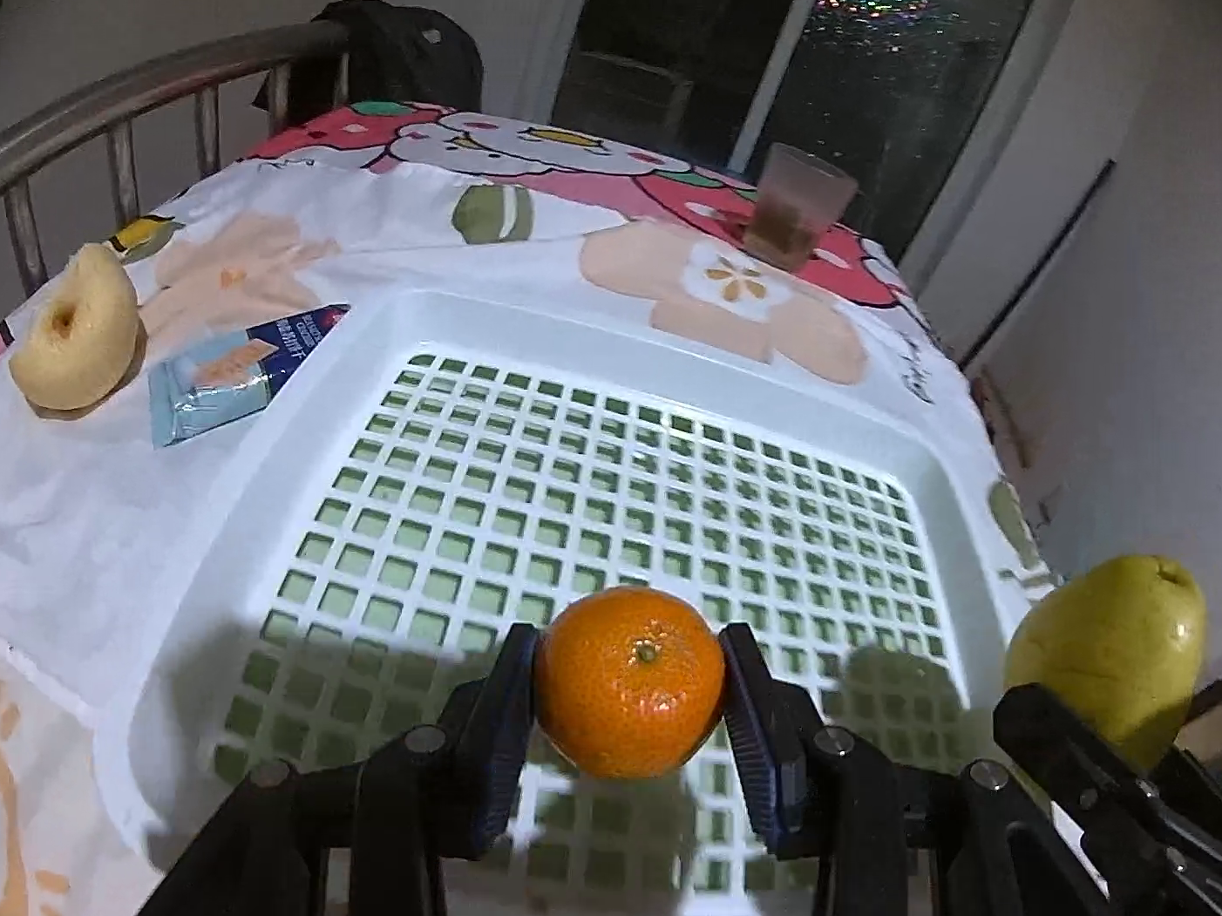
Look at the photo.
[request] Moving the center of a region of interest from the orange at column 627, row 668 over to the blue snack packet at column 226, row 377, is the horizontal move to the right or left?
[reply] left
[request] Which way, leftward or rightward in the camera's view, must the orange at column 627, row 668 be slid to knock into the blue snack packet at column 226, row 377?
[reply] leftward
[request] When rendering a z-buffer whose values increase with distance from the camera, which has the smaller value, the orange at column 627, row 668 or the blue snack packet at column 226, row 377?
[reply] the orange
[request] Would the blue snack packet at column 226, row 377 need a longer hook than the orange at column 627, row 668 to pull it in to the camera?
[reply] yes
